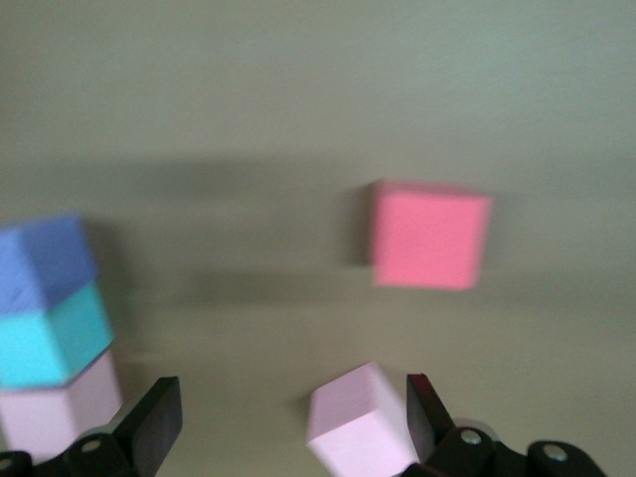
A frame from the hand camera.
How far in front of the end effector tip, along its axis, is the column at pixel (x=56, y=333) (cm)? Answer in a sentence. The forward offset of the column at pixel (x=56, y=333) from the gripper's fingertips along the gripper's pointing direction is 12.1 centimetres.
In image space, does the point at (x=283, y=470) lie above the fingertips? No.
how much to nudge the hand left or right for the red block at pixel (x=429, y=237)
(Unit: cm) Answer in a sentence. The arm's lateral step to align the jaws with the red block at pixel (x=429, y=237) is 7.8 centimetres to the right.
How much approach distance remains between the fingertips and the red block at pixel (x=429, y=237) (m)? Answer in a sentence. Only counting the approach direction, the red block at pixel (x=429, y=237) is forward of the fingertip plane by 0.077 metres.
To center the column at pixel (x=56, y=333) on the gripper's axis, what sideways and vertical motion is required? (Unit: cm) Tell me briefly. Move 18.6 centimetres to the left and 2.4 centimetres down.
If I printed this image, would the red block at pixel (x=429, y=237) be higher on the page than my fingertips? Yes.
